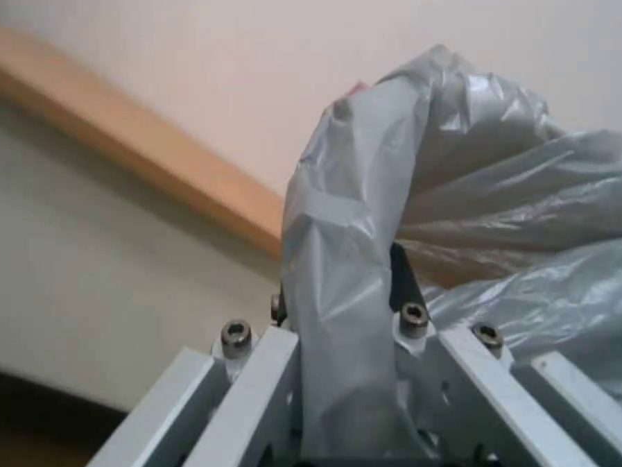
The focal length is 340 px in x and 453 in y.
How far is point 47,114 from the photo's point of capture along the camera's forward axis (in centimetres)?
19.9

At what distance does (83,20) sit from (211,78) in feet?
0.62

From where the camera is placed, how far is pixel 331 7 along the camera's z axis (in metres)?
0.58

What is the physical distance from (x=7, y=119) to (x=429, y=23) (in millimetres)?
625

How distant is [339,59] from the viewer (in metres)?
0.59

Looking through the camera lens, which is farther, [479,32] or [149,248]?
[479,32]

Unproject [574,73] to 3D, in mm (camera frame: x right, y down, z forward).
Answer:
(551, -251, 701)

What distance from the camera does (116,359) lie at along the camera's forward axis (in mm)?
265

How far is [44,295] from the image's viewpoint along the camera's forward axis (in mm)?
243

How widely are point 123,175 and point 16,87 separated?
0.07m

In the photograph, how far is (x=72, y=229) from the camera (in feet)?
0.78

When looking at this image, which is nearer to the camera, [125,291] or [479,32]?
[125,291]

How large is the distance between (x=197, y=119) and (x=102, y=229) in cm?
34.4

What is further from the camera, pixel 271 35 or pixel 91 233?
pixel 271 35

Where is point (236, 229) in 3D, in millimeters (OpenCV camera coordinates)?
(-54, -2, 245)

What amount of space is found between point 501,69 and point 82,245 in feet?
2.42

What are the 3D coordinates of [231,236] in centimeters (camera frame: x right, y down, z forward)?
(-6.0, 0.2, 25.9)

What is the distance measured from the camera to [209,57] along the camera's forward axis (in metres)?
0.54

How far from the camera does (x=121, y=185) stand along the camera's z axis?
0.776 feet

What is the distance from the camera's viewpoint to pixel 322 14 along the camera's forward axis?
0.58 m

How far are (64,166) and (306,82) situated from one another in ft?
1.40
